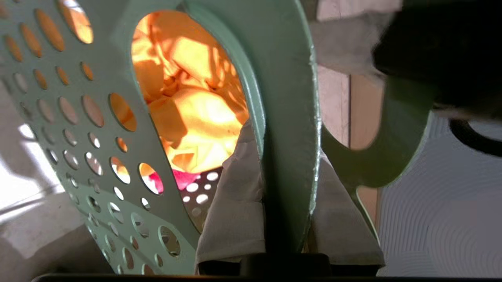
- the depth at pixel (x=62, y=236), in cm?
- around 38.5 centimetres
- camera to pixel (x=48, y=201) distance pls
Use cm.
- around 37.1 centimetres
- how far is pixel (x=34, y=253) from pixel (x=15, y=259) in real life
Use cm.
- around 1.9 centimetres
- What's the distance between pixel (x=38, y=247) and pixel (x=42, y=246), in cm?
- around 0.4 centimetres
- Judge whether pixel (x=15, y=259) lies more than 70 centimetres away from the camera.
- no
